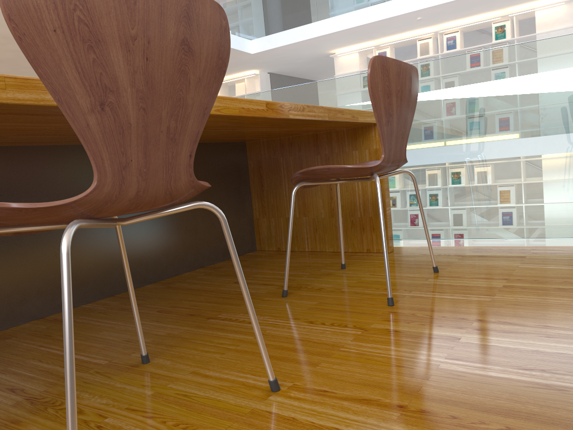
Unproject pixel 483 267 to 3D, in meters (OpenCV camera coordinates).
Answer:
(0.69, 0.18, 1.73)

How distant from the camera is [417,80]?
1.62 metres

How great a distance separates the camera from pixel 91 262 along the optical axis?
1762 millimetres

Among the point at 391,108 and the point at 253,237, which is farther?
the point at 253,237

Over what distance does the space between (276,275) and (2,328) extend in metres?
0.93

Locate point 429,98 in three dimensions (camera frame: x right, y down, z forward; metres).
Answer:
(0.61, -0.50, 2.11)

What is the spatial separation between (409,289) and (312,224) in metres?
0.87

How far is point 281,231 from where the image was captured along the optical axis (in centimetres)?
245

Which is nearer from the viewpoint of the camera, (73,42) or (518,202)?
(73,42)

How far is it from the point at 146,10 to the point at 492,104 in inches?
65.6

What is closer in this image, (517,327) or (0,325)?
(517,327)

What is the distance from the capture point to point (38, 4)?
57 centimetres

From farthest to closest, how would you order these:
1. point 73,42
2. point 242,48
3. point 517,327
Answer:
point 242,48
point 517,327
point 73,42

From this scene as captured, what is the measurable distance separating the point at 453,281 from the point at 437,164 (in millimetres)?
704

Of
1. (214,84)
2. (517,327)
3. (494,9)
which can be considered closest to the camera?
(214,84)

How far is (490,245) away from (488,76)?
16.8ft

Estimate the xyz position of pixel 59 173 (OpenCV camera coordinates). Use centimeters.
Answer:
(-76, -14, 167)

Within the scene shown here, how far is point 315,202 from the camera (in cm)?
232

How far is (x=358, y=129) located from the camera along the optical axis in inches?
84.7

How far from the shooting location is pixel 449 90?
2.07 meters

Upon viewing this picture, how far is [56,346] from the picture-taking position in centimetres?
131

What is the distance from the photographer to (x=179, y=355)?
1150 mm

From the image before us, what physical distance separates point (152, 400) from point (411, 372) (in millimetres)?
492
